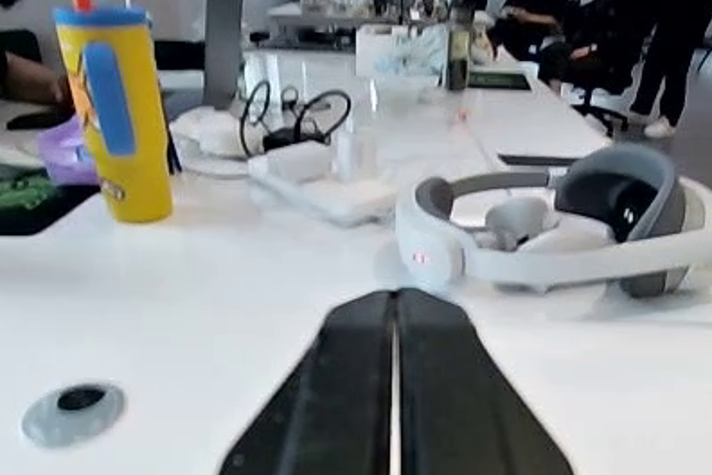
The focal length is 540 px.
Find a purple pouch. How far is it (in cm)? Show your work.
Location: (71, 164)
Endpoints: (56, 128), (75, 184)
Size in pixels = sqrt((75 - 56)^2 + (184 - 128)^2) = 59 px
Physical size ≈ 7.0 cm
Depth = focal length * physical size / size in pixels = 540 * 7.0 / 59 = 64.1 cm
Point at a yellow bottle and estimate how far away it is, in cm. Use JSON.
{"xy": [106, 42], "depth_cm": 51.4}
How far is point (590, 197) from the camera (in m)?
0.569
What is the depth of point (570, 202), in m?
0.572
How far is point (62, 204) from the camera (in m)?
0.649
